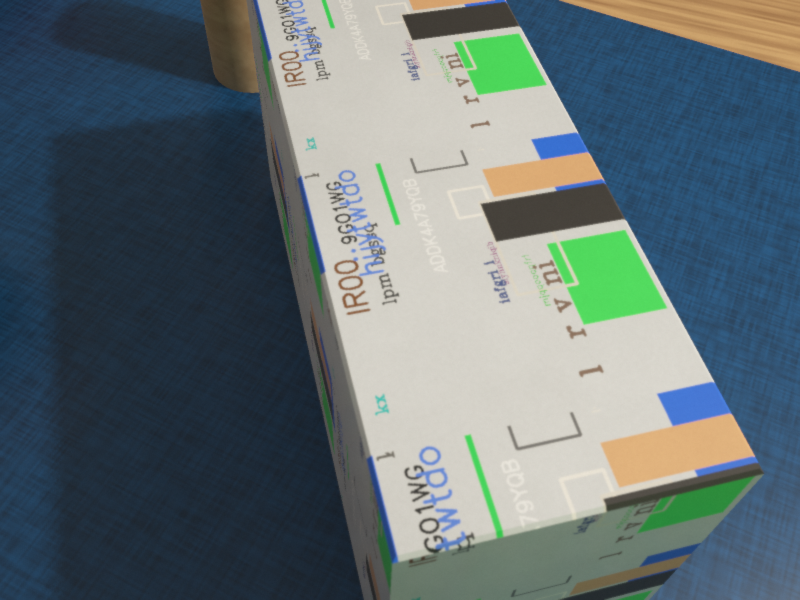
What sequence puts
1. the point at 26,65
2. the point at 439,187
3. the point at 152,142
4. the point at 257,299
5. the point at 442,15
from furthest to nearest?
1. the point at 26,65
2. the point at 152,142
3. the point at 257,299
4. the point at 442,15
5. the point at 439,187

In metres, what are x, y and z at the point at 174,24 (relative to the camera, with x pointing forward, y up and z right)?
(0.359, 0.120, -0.098)

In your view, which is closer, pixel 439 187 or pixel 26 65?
pixel 439 187

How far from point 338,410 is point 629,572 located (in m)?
0.069

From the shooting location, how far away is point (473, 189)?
174mm

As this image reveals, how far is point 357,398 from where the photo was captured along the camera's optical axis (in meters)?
0.144

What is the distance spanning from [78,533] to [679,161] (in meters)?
0.245

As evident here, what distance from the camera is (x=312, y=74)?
0.195m

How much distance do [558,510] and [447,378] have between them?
0.030 meters

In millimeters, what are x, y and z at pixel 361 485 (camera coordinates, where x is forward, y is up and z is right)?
(157, -35, -7)

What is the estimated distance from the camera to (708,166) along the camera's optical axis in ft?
1.038

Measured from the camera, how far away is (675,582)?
22.2 cm

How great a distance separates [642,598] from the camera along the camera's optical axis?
0.193m

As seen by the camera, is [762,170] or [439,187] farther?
[762,170]

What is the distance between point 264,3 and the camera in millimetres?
211

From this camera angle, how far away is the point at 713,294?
280 mm

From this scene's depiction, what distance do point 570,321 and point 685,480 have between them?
0.115 feet

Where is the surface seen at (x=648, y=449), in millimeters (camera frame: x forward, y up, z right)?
(139, -25, 42)

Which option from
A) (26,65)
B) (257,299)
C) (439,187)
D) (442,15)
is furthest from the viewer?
(26,65)

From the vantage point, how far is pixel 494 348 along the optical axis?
151 millimetres

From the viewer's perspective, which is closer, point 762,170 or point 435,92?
point 435,92

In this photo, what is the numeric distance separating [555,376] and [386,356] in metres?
0.030

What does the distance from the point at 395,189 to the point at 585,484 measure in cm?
7.3
